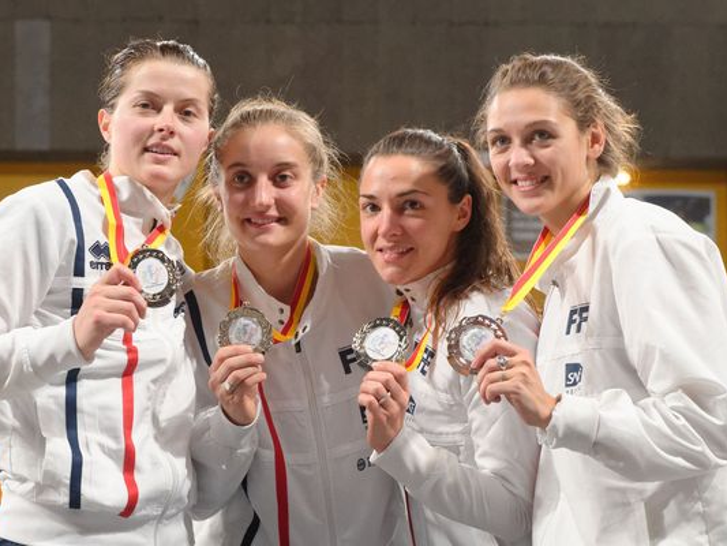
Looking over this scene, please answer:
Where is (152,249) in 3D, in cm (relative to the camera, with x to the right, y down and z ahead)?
(-53, -6, 263)

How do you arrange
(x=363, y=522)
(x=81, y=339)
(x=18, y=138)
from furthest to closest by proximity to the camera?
(x=18, y=138) → (x=363, y=522) → (x=81, y=339)

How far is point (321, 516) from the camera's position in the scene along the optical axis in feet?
9.59

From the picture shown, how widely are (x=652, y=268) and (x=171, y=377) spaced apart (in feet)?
4.03

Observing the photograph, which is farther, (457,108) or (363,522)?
(457,108)

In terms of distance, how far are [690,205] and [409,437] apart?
221 inches

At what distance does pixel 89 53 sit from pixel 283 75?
1.40 meters

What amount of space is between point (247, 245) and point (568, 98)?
3.15 feet

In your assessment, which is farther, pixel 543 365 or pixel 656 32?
pixel 656 32

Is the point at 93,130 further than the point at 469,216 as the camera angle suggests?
Yes

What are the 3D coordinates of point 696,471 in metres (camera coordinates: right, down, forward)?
(0.69, 0.41, 2.21)

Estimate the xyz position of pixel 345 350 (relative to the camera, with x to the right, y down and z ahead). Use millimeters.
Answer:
(-50, 218, 2992)

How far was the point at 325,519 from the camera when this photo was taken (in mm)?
2919

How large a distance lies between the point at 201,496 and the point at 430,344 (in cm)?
76

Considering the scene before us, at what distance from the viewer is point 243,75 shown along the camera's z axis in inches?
297

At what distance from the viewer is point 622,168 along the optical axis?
286cm

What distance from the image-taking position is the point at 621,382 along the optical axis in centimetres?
234

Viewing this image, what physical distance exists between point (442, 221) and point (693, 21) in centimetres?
538

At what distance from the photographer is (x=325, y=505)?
2.92 meters

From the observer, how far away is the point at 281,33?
7577mm

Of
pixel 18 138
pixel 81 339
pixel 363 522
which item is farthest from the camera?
pixel 18 138

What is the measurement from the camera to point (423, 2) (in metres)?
7.61

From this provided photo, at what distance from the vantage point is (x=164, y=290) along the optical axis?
103 inches
